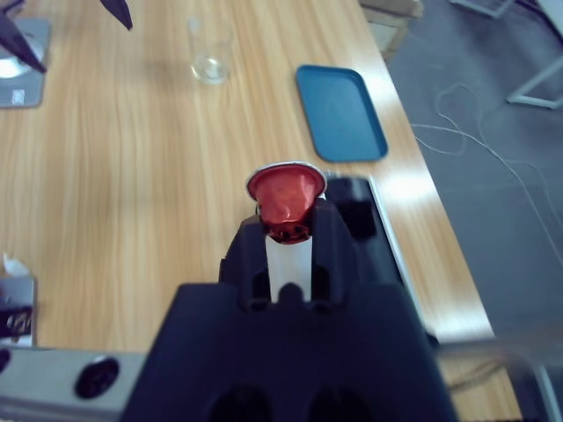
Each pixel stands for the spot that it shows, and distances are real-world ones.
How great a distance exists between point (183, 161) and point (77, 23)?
33.5 centimetres

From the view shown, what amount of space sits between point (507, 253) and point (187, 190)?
195.8 cm

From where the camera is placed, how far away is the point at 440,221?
0.536 meters

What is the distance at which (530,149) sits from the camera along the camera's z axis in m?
2.081

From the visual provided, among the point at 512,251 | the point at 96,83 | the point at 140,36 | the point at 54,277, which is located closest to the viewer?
the point at 54,277

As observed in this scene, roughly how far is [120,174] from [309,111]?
36.3 cm

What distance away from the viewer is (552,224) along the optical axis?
185.3cm

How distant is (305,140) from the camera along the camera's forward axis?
0.509 meters

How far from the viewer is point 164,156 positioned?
42.0 centimetres

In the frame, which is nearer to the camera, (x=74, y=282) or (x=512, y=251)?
(x=74, y=282)

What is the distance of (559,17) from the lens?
2.419m

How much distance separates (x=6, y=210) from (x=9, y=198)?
18 mm

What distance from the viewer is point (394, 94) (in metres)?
0.627

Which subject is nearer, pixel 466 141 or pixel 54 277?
pixel 54 277

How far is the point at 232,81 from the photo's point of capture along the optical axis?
1.665 feet

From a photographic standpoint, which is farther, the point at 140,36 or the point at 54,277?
the point at 140,36

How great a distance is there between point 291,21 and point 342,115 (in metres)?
0.276

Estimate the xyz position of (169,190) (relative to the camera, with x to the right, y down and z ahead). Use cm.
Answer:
(-18.5, -5.2, 40.4)

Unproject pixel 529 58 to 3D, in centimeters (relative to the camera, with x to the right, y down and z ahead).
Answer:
(253.9, -175.0, 264.5)

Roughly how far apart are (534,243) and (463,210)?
610mm

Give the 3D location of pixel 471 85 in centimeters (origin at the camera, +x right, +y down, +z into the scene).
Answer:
(150.1, -113.9, 212.7)

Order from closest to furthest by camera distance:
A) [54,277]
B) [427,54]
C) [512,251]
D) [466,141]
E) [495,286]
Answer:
[54,277] < [495,286] < [512,251] < [466,141] < [427,54]

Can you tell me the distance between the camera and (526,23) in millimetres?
2978
